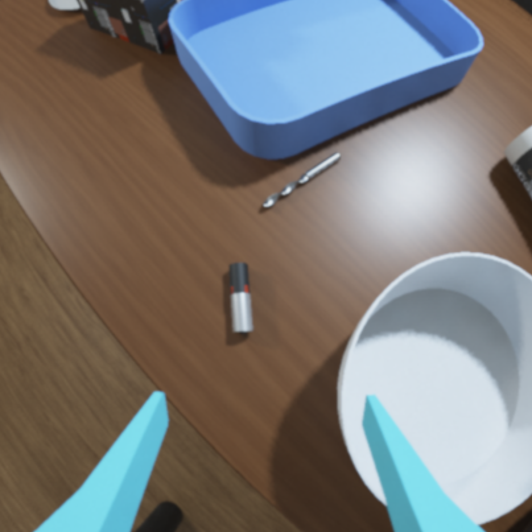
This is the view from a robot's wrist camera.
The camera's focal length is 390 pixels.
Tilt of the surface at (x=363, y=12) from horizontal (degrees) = 0
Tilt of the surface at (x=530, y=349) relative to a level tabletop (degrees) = 80
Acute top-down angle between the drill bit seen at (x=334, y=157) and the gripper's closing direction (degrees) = 38
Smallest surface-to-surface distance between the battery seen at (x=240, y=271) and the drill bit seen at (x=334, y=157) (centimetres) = 5
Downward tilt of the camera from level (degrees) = 75
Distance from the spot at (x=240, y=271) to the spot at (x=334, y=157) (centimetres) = 12
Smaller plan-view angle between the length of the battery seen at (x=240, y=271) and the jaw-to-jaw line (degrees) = 85
